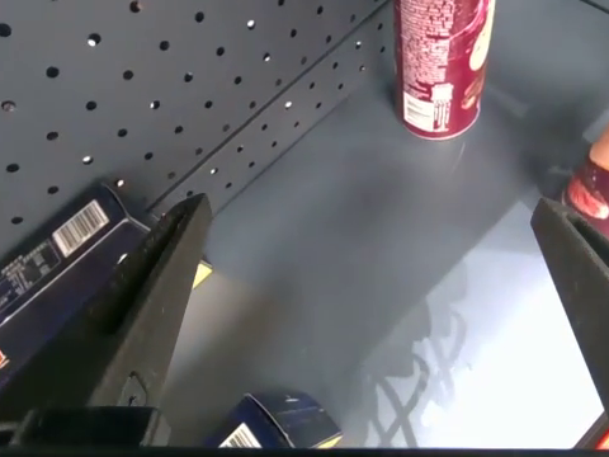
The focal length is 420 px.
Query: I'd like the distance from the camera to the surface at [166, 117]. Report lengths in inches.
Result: 9.3 inches
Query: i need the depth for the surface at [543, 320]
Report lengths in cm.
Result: 25.4 centimeters
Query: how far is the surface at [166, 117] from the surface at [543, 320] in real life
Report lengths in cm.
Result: 25.9 centimeters
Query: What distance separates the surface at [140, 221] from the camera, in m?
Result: 0.260 meters
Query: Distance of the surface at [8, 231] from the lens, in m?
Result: 0.218 meters
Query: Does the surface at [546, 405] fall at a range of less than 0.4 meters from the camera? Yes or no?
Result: Yes
